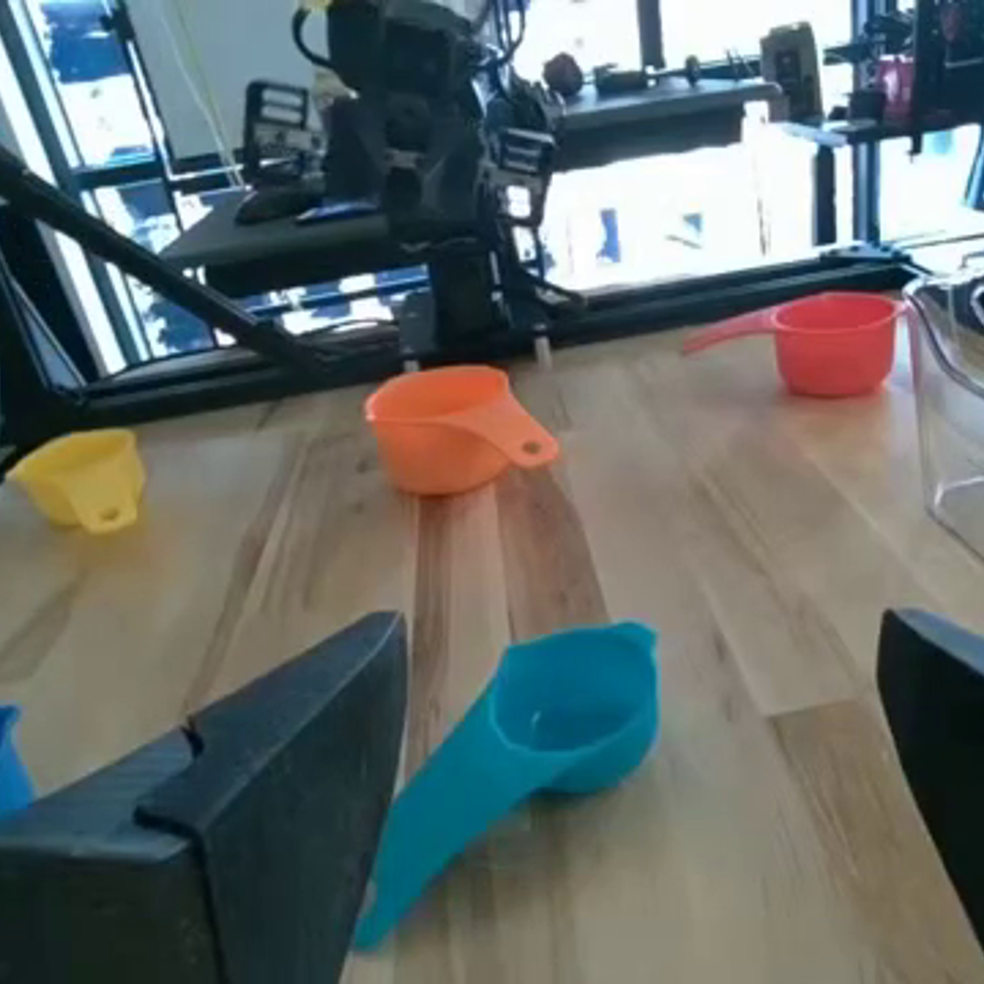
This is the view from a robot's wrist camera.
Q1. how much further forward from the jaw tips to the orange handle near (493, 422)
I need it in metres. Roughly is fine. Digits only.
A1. 0.39

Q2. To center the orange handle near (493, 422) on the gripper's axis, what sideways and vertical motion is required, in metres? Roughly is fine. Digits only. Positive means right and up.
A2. [-0.05, -0.08]

